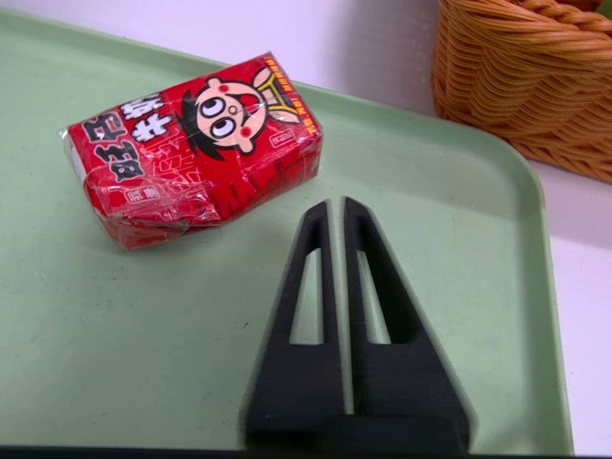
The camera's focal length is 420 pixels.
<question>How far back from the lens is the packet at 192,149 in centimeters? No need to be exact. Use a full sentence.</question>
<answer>The range from the camera to the packet at 192,149 is 16 centimeters.</answer>
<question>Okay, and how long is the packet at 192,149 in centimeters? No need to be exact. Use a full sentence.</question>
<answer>In real life, the packet at 192,149 is about 9 centimeters long.</answer>
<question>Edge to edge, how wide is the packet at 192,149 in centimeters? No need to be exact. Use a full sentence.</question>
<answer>From the image, the width of the packet at 192,149 is estimated at 6 centimeters.</answer>
